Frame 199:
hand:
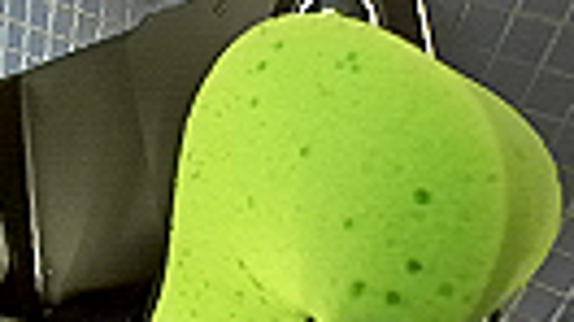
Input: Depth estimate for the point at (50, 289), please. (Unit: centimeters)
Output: 39.3
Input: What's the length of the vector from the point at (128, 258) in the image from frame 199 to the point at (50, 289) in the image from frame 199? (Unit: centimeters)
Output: 10.9
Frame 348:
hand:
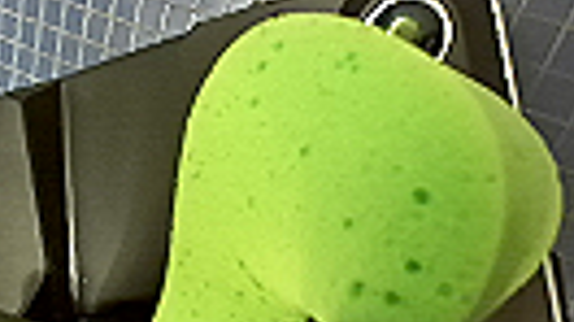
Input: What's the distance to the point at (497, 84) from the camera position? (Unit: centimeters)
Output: 23.1
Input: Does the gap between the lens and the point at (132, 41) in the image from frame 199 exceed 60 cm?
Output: no
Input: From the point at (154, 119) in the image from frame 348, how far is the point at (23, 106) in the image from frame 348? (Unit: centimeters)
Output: 14.5
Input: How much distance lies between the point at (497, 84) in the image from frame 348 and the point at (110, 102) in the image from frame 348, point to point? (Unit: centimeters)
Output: 35.2
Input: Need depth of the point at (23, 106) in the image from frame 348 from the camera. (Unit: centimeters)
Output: 38.5
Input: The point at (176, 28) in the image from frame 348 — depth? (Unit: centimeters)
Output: 61.8
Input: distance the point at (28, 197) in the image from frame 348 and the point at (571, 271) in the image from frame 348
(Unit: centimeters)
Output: 64.3
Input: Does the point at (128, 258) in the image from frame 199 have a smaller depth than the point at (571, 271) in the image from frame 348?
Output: yes
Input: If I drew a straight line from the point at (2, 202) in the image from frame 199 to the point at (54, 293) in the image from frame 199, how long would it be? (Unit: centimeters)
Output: 11.0
